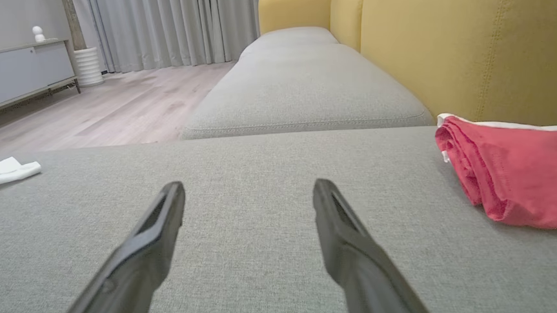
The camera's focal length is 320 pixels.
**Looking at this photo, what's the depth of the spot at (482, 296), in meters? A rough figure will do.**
0.21 meters.

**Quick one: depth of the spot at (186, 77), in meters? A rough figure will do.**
3.02 meters.

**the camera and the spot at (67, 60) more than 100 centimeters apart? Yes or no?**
Yes.

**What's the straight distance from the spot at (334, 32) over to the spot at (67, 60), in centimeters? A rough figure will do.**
230 centimeters.

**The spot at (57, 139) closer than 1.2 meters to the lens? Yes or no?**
No.

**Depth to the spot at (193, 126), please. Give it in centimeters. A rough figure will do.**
70 centimeters.

